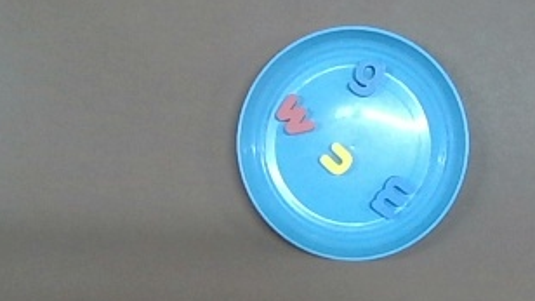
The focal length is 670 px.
### Camera distance of the blue plate at pixel <351, 126> in centimetres? Digits only.
58.7

### Set the gripper width for the blue plate at pixel <351, 126>: how wide is it in centimetres? Digits only.
19.6

